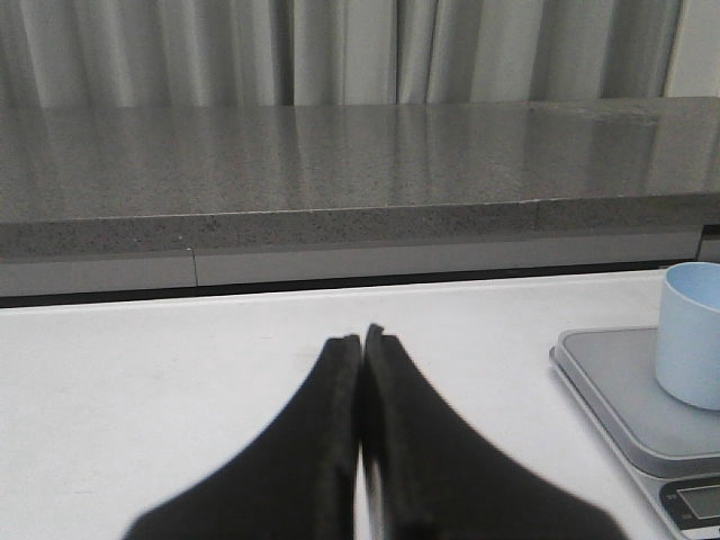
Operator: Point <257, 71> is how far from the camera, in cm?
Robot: 113.9cm.
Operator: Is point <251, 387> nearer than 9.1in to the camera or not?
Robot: no
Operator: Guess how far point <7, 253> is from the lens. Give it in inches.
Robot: That's 21.9in.
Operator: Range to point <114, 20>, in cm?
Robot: Maybe 102.7cm.
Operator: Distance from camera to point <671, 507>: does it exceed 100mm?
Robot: yes
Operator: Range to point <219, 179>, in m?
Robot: Point <219, 179> sits about 0.672m away.
